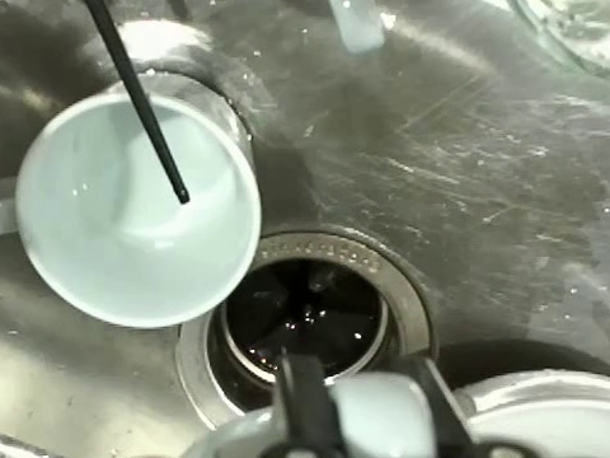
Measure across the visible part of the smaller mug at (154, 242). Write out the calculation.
Real size ~ 8.7 cm
Edges: (56, 118), (208, 310)
Size in pixels = sqrt((208 - 56)**2 + (310 - 118)**2) = 245 px
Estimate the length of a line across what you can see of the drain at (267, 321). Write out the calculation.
Real size ~ 10.8 cm
Edges: (177, 354), (403, 273)
Size in pixels = sqrt((403 - 177)**2 + (354 - 273)**2) = 240 px
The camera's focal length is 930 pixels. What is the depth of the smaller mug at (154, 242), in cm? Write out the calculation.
Depth = focal length * real size / size in pixels = 930 * 8.7 / 245 = 33.0 cm
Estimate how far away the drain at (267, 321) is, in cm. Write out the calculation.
Depth = focal length * real size / size in pixels = 930 * 10.8 / 240 = 41.9 cm
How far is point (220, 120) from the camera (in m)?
0.334
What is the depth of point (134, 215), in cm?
34.6
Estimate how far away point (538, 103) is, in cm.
36.1
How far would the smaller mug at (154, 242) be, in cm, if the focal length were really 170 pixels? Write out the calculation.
Depth = focal length * real size / size in pixels = 170 * 8.7 / 245 = 6.0 cm
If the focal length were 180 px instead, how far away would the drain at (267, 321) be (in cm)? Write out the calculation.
Depth = focal length * real size / size in pixels = 180 * 10.8 / 240 = 8.1 cm
